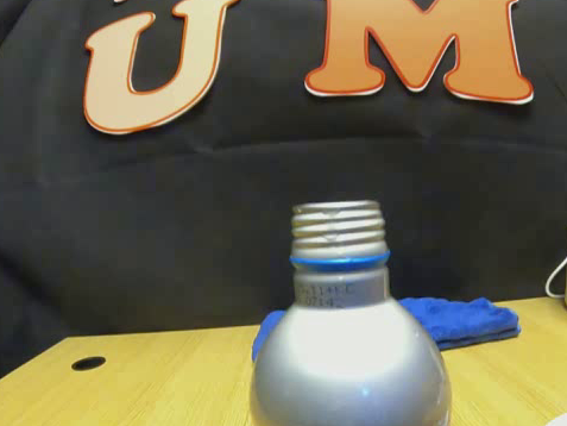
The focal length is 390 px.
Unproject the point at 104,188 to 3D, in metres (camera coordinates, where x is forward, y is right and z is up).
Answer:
(0.588, -0.299, 0.062)

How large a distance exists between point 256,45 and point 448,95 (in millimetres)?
304

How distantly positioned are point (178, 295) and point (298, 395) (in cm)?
54.6

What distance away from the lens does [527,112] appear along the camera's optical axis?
0.49 m

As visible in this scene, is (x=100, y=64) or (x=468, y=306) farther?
(x=100, y=64)

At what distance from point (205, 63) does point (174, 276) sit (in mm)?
385

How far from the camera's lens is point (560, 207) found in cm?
50.0

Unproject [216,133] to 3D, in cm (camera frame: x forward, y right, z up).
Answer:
(55.9, -10.2, 13.7)

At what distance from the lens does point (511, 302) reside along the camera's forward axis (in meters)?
0.55

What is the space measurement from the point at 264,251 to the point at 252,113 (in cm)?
23.6

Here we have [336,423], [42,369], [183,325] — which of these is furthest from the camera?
[183,325]

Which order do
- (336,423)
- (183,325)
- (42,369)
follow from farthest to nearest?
(183,325), (42,369), (336,423)

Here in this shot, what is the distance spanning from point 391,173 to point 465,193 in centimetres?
11.9

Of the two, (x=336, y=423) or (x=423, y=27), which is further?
(x=423, y=27)

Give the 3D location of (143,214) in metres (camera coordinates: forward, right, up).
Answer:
(0.582, -0.224, 0.007)

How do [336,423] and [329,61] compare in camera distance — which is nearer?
[336,423]

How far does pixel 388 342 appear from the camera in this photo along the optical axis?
0.290 ft

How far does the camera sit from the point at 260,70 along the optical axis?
548mm

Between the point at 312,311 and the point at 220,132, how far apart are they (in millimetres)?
502

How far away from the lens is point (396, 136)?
0.54m

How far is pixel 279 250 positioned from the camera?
1.871ft

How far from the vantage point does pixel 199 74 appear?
1.841 feet

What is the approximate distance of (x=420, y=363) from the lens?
3.39 inches
